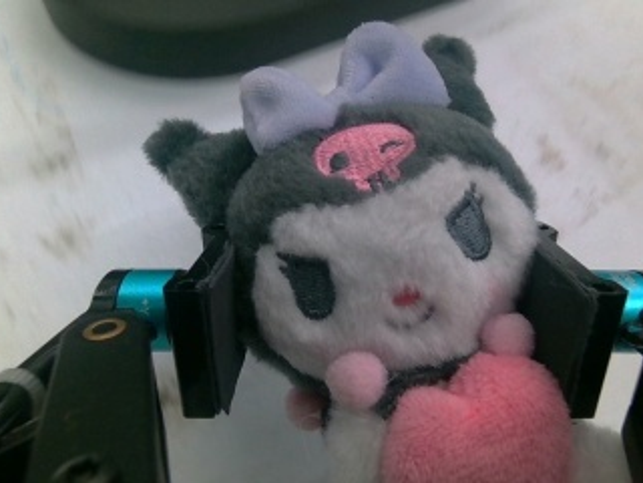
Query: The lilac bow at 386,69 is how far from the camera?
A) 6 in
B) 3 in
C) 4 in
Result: C
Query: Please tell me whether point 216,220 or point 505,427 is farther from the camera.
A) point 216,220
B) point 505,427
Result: A
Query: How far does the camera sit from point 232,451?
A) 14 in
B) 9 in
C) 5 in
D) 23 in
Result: C
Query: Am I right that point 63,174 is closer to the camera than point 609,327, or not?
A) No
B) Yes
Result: A
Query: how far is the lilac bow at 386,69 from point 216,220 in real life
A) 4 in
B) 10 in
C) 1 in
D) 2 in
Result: D
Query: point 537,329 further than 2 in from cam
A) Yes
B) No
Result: A
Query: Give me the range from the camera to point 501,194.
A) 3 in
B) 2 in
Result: A
